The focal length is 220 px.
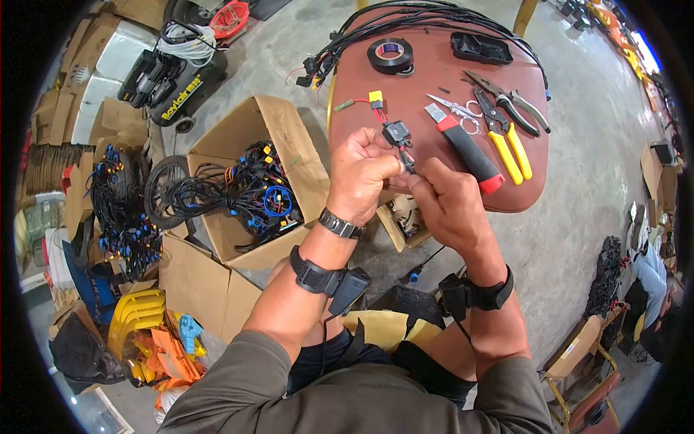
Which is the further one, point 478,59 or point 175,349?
point 175,349

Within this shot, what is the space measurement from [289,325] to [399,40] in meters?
0.443

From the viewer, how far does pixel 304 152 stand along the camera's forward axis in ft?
1.885

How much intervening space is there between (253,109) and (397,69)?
1.562 feet

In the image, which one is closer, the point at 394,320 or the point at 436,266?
the point at 394,320

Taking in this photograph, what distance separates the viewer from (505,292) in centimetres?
22.3

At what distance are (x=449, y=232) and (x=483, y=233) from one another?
0.146ft

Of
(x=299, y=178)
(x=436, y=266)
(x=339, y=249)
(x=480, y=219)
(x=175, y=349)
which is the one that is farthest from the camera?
(x=175, y=349)

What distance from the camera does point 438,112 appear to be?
0.273 meters

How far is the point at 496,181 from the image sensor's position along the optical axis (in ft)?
0.867

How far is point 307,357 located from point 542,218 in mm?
933

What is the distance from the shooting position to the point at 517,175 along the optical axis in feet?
0.859

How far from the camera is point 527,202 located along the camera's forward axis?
277mm

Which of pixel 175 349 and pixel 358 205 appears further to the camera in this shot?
pixel 175 349

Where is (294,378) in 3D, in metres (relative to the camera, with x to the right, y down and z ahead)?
(-0.117, 0.321, 0.357)

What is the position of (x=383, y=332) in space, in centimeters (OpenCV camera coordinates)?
(8.0, 28.6, 51.3)

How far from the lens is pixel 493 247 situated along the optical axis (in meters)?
0.233

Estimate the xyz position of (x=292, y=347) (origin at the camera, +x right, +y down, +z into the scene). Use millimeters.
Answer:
(-88, 184, 276)

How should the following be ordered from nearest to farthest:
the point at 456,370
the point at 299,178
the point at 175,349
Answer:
the point at 456,370 → the point at 299,178 → the point at 175,349

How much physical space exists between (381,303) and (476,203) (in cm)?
119.4

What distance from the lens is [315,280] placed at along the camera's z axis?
26.6 centimetres

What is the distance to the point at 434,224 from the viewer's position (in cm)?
23.5

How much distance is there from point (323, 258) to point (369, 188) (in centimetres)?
10.0
